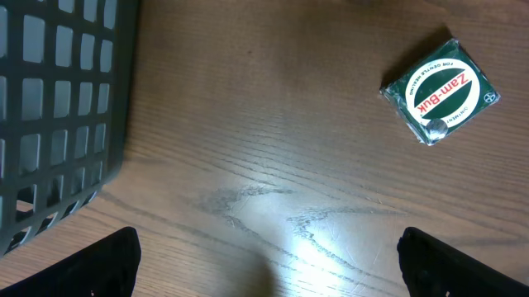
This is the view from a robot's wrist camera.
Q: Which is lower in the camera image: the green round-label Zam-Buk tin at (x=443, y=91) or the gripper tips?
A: The gripper tips.
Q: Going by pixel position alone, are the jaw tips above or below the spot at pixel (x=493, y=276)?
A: Above.
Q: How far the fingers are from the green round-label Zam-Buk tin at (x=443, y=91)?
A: 20.3 cm.
